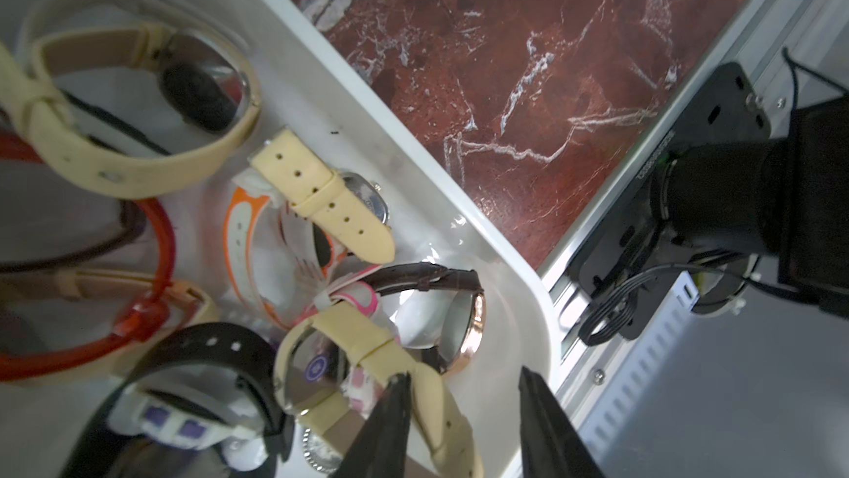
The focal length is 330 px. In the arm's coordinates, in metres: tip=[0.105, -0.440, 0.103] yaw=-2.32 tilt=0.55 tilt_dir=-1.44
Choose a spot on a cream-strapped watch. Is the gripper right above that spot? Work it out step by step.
Cream-strapped watch: pixel (369, 351)
Spot straight below the gripper: (412, 302)
Gap right in the picture ≈ -0.025 m
Gap up in the picture ≈ 0.005 m (measured in the arm's xy plane; from this camera angle, the point appears below the landing spot)
Picture right, in the arm's axes = (cos(yaw), sin(yaw)) = (cos(-2.32), sin(-2.32)) = (-0.681, -0.732)
Picture up, in the arm's axes = (-sin(yaw), cos(yaw)) = (0.732, -0.681)
Move = gap right × picture right + gap up × picture up = -0.025 × (-0.681, -0.732) + 0.005 × (0.732, -0.681) = (0.021, 0.015) m
New position = tip + move = (0.105, -0.440) + (0.021, 0.015) = (0.126, -0.425) m
Length of the move = √(0.021² + 0.015²) = 0.026 m
Lined up (within 0.02 m)? 0.026 ≥ 0.02, so no
